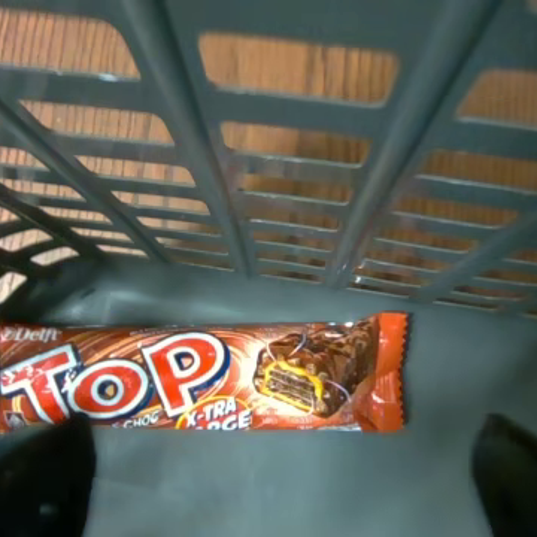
> Relative to my fingertips, how far to the side is the crinkly packet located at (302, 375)?
0.009 m to the right
> Depth estimate for the crinkly packet, please.
Roughly 0.198 m
